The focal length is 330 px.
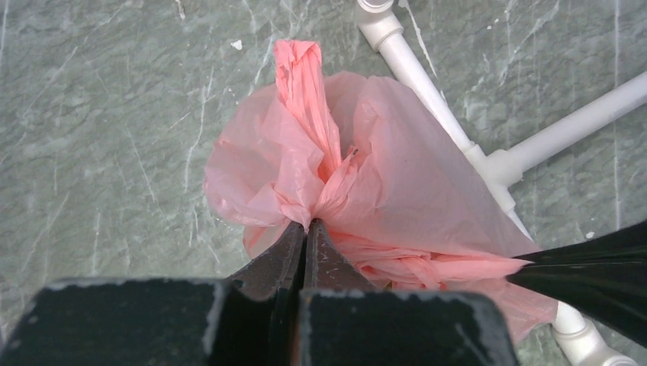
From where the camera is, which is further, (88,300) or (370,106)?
(370,106)

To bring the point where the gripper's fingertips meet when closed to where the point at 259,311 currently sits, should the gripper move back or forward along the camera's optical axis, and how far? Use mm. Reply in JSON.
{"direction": "back", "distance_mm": 105}

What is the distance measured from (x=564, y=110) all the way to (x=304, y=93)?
0.311 m

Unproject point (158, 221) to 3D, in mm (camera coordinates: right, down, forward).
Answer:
(-167, 37, 334)

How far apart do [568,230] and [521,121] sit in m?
0.115

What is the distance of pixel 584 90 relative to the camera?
1.065 feet

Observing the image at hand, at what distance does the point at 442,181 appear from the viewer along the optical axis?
0.167 metres

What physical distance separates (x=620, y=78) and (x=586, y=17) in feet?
0.231

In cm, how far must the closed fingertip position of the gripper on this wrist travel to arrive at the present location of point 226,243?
20.6

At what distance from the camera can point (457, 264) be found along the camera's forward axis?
0.161 metres

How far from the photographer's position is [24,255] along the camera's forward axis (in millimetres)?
338

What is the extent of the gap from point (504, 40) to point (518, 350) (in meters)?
0.305

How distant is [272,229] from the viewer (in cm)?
14.5

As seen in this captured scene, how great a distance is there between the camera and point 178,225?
333 mm

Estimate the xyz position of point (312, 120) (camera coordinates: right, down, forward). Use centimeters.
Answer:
(-0.4, -2.7, 13.8)

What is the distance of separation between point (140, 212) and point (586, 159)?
1.473ft

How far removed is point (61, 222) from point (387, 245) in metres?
0.355

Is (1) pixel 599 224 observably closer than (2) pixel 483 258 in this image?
No

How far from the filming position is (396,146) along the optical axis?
0.156m

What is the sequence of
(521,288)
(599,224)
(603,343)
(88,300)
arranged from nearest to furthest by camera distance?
(88,300) < (521,288) < (603,343) < (599,224)

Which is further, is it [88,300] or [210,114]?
[210,114]

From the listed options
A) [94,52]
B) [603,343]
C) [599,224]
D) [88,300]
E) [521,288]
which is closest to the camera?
[88,300]

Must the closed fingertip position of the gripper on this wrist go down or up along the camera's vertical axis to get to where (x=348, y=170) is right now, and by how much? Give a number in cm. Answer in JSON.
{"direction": "up", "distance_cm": 2.4}

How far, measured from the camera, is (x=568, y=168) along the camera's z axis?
32.0cm

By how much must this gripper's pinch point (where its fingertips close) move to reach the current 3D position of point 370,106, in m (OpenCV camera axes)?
(0.029, -0.055, 0.008)

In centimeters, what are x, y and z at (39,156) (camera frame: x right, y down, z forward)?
(-29.9, -3.0, 34.4)

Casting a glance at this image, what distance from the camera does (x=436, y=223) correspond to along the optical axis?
162 mm
